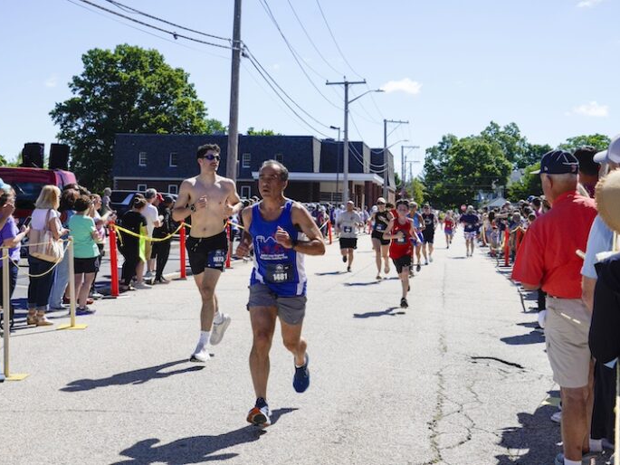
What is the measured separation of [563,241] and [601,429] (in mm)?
1459

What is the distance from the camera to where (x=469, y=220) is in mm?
26406

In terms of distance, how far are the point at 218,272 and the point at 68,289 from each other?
5035 millimetres

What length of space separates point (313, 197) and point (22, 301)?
52507mm

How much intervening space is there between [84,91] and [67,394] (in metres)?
66.1

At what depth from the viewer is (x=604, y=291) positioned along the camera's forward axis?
241cm

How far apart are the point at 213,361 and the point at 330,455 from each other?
2.91m

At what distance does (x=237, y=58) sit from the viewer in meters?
19.6

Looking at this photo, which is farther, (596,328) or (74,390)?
(74,390)

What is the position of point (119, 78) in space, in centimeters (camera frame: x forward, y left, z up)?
(6702, 1805, 1465)

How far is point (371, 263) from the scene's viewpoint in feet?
68.6

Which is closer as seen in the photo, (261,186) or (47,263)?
(261,186)

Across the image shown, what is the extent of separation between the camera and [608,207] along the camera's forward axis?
2.42 metres

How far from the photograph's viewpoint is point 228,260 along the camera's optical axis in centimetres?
1929

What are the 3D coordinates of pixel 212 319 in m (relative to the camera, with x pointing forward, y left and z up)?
(7.29, 1.01, -0.90)

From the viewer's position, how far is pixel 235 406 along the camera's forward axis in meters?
5.55

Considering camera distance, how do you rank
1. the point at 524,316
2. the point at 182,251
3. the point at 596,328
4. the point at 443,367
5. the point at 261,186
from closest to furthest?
the point at 596,328 < the point at 261,186 < the point at 443,367 < the point at 524,316 < the point at 182,251

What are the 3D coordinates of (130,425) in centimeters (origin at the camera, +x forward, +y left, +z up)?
(504, 128, -138)

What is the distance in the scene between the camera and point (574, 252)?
4172 mm

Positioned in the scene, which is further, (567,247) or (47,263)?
(47,263)

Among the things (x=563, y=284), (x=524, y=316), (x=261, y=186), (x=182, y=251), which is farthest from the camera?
(x=182, y=251)

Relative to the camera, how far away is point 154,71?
225ft

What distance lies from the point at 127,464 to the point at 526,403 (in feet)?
10.8
